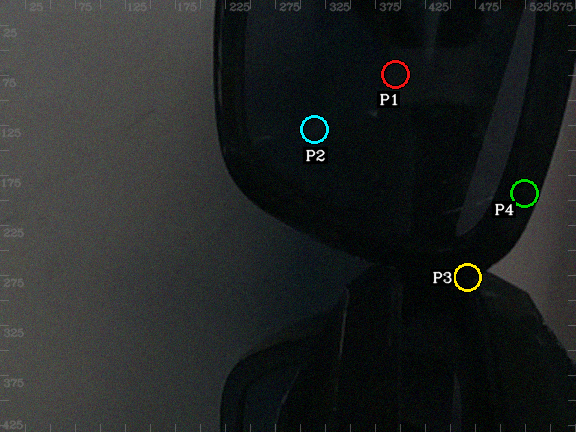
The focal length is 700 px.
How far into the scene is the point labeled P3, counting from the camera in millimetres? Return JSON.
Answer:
{"result_mm": 118}
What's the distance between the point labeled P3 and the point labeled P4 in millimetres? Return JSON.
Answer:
{"result_mm": 17}
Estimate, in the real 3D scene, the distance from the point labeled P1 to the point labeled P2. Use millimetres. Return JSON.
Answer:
{"result_mm": 16}
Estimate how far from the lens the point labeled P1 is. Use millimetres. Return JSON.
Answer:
{"result_mm": 110}
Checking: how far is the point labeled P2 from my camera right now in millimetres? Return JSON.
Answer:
{"result_mm": 112}
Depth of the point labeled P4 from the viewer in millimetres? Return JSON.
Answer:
{"result_mm": 113}
